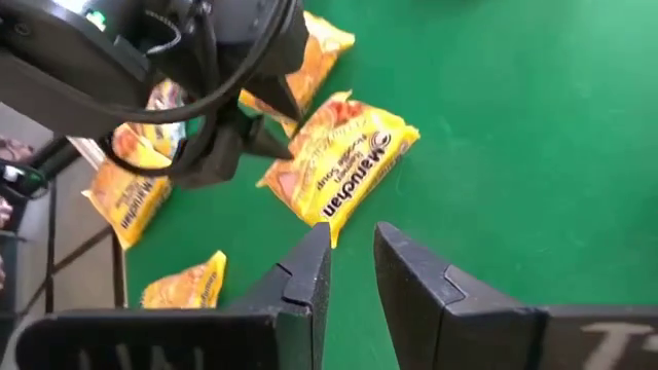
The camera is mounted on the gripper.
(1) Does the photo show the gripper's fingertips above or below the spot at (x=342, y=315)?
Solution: above
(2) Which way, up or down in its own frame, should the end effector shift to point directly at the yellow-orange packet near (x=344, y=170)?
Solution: down
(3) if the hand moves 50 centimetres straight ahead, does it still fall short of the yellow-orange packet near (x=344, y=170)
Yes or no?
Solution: no
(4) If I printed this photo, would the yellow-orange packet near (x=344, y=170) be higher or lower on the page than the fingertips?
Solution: higher
